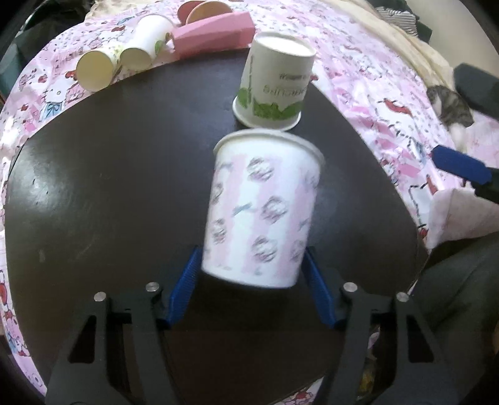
[request] Using the camera axes x right, y down, z forward, what are the x, y, z coordinates of the white cup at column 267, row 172 in cm?
[reply] (0.7, -1.2, 8.2)
